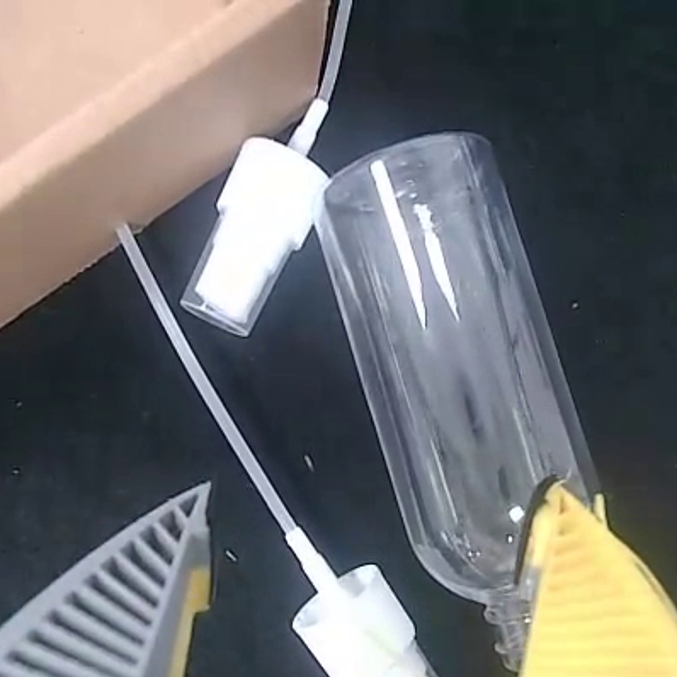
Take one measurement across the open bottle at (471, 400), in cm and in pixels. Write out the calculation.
Actual size: about 4.2 cm
Edge pixels: (376, 430), (563, 373)
Size in the image = sqrt((563 - 376)^2 + (430 - 373)^2) = 195 px
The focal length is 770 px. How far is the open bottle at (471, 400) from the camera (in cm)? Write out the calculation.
Distance = focal length * actual size / size in the image = 770 * 4.2 / 195 = 16.6 cm
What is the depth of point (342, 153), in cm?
20.9
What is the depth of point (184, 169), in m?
0.188
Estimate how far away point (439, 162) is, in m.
0.166
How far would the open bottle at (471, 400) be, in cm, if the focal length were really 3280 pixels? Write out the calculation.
Distance = focal length * actual size / size in the image = 3280 * 4.2 / 195 = 70.6 cm
